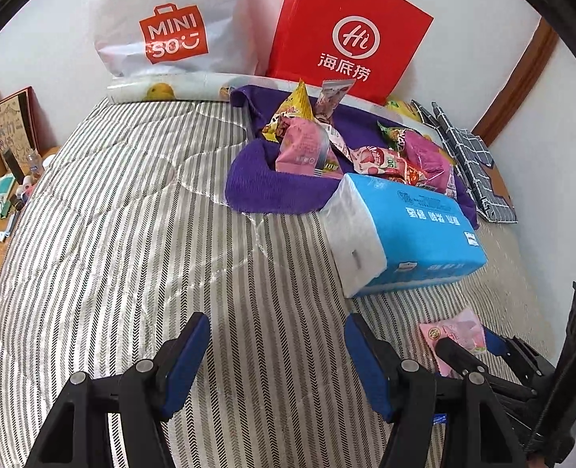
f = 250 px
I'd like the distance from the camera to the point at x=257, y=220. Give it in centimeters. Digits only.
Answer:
20.5
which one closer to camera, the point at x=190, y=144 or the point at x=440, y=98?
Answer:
point at x=190, y=144
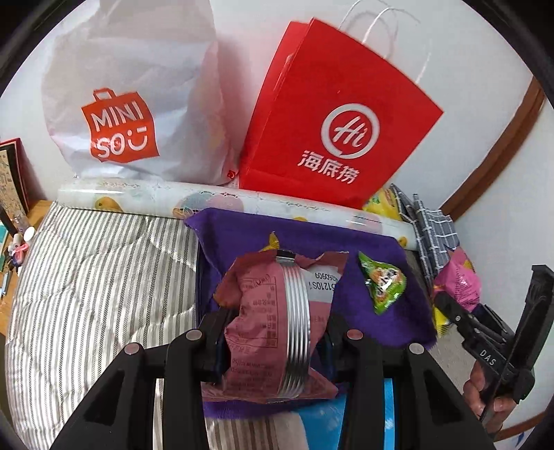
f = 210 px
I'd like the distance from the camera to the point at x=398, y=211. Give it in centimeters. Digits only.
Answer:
43.2
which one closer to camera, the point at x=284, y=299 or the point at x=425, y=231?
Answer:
point at x=284, y=299
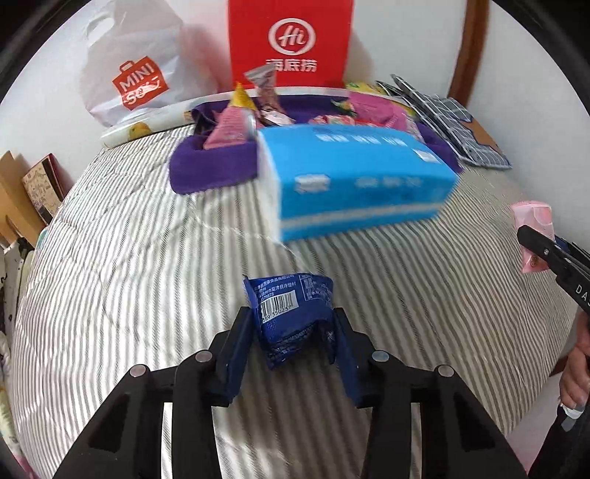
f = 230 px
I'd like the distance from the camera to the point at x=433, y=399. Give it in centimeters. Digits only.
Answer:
5.5
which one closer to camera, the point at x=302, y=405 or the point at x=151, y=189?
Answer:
point at x=302, y=405
